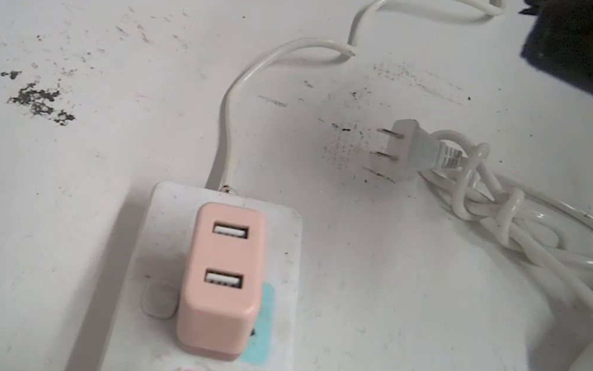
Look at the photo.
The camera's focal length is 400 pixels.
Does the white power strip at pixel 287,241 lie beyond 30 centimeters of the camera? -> nope
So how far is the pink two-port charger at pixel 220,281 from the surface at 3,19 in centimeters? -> It comes to 29.0 centimeters.
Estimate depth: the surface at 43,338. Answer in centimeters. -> Roughly 16.3 centimeters from the viewpoint.
